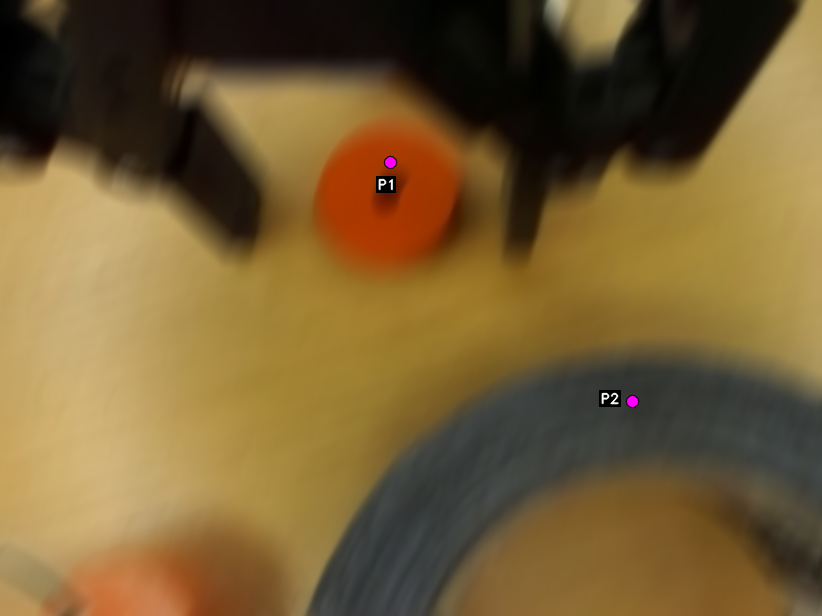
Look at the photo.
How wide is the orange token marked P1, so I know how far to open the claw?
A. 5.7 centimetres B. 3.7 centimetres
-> B
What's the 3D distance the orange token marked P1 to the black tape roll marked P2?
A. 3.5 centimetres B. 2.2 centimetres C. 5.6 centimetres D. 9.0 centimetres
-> D
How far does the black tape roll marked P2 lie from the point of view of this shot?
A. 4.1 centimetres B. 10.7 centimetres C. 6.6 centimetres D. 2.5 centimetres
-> B
